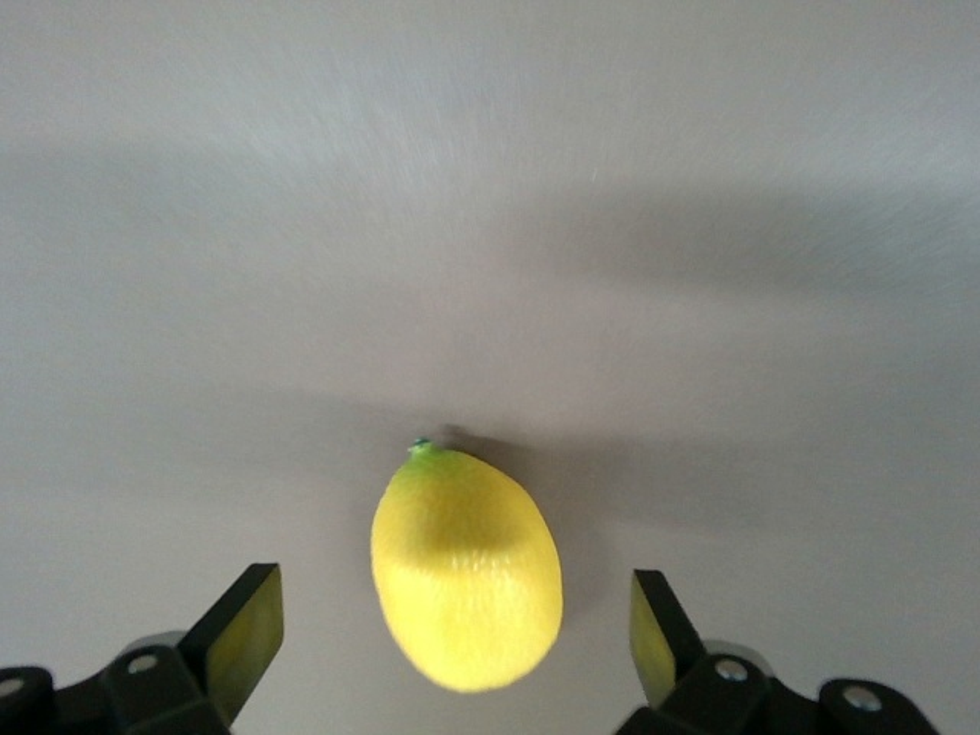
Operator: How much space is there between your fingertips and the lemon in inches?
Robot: 0.5 inches.
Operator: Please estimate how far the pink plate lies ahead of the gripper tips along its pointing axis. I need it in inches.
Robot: No pink plate visible.
